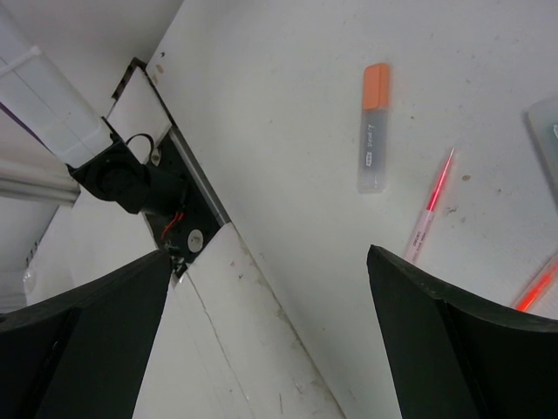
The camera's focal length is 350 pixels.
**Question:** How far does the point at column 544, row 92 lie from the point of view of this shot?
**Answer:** That's 23.8 cm.

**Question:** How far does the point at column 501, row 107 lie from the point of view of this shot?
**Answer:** That's 25.2 cm.

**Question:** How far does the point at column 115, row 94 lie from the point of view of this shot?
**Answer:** That's 66.0 cm.

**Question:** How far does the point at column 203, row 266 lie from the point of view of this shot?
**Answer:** That's 43.0 cm.

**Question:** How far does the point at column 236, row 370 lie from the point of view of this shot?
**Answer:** That's 37.2 cm.

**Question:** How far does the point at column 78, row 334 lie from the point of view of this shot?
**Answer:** That's 8.2 cm.

